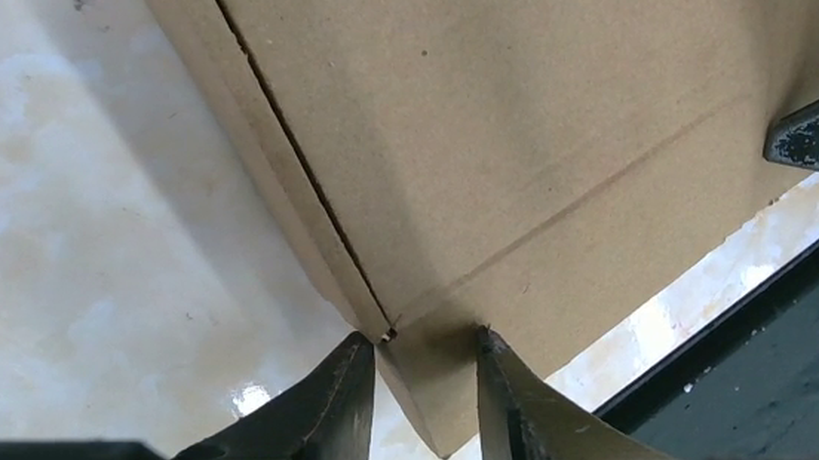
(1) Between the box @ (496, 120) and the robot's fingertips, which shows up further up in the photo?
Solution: In the photo, the box @ (496, 120) appears further up.
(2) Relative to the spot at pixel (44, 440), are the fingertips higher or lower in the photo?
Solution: The fingertips are higher in the photo.
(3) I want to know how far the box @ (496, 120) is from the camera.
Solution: That's 13.2 centimetres.
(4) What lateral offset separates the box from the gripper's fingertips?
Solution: That's 1.6 centimetres to the right.
